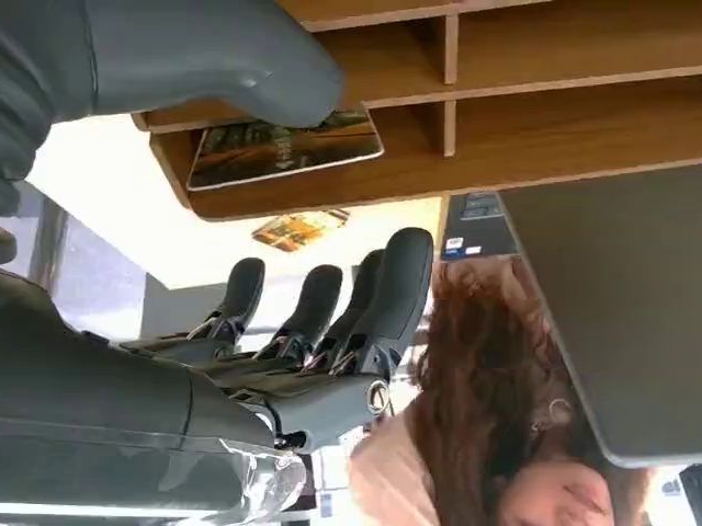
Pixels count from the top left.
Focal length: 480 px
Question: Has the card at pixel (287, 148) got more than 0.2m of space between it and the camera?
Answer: No

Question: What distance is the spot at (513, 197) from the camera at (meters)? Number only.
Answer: 0.256

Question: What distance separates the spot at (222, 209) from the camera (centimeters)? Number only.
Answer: 17.7

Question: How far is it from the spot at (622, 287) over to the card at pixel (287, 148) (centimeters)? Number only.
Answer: 15.5

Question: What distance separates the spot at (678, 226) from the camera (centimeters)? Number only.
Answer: 22.5

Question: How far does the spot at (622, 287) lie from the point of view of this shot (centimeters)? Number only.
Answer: 20.3

